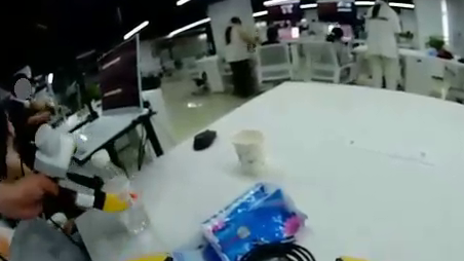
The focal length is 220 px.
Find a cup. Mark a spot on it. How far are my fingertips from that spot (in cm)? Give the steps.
Where the fingertips would meet: pixel (266, 245), depth ≈ 12.8 cm
Cup: pixel (248, 141), depth ≈ 49.1 cm
Forward = object depth − fingertip depth = 49.1 − 12.8 = 36.3 cm
Right of the fingertips ≈ -1.1 cm
Down from the fingertips ≈ -9.1 cm
Distance = √(forward² + right² + down²) = √(36.3² + (-1.1)² + (-9.1)²) = 37.4 cm
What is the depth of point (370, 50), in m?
2.203
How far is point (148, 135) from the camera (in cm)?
79.1
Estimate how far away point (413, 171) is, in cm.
38.2
